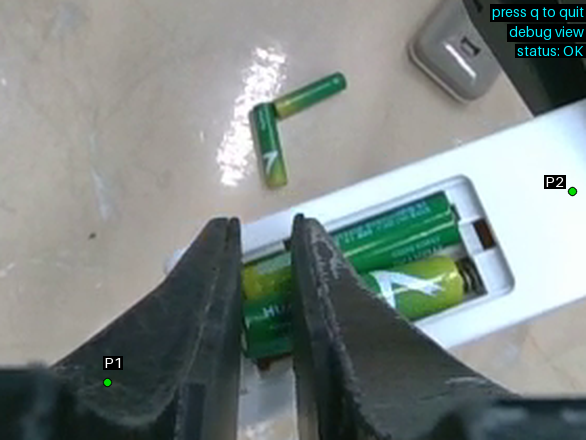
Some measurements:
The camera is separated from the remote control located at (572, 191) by 6 inches.
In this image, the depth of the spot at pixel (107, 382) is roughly 3 inches.
